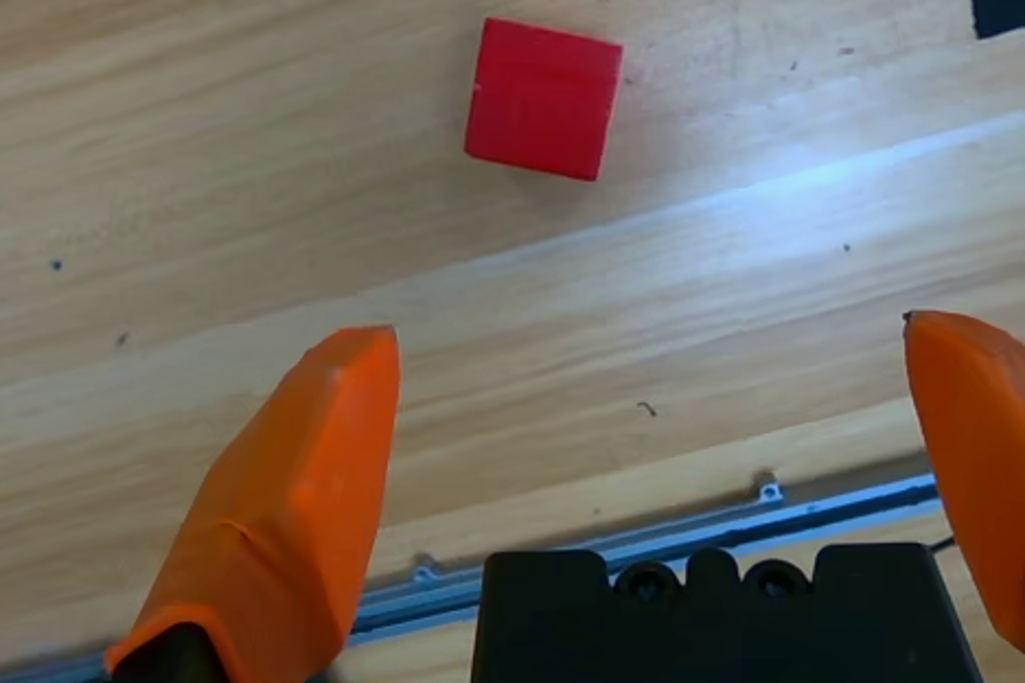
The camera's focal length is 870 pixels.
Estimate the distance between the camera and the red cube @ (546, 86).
~24.6 cm

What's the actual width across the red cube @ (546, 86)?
~3.9 cm

